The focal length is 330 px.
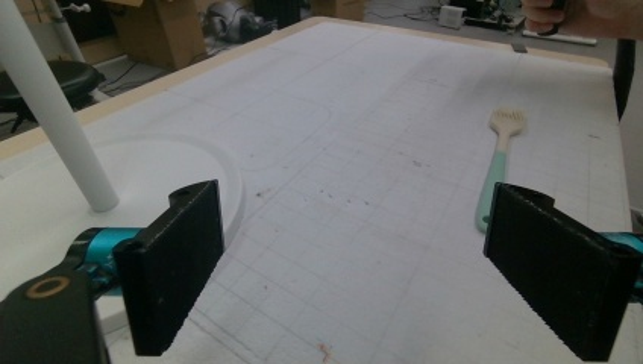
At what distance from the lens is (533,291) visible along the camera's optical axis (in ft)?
0.260

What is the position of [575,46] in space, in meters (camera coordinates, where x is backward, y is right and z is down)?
(-2.518, 1.958, -1.047)

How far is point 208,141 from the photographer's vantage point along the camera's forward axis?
32.3 centimetres

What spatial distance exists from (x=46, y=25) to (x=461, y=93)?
6.325 feet

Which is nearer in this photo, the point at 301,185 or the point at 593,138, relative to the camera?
the point at 301,185

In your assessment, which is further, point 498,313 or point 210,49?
point 210,49

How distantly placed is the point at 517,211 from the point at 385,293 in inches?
5.41

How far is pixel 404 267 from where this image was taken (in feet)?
0.724

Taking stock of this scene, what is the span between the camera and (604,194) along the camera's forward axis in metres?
0.275

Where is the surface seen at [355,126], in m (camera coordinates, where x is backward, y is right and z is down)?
(-0.359, 0.037, -0.060)

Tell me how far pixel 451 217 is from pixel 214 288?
17.9cm

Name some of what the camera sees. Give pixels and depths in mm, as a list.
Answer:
- brush (496, 167): 302 mm

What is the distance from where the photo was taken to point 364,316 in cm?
19.5

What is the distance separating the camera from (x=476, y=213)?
258 mm

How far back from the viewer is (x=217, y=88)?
0.436m

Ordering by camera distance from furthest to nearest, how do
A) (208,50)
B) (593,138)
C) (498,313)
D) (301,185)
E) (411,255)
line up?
(208,50), (593,138), (301,185), (411,255), (498,313)

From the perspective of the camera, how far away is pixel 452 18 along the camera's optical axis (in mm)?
2800

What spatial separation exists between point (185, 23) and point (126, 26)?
0.439 m
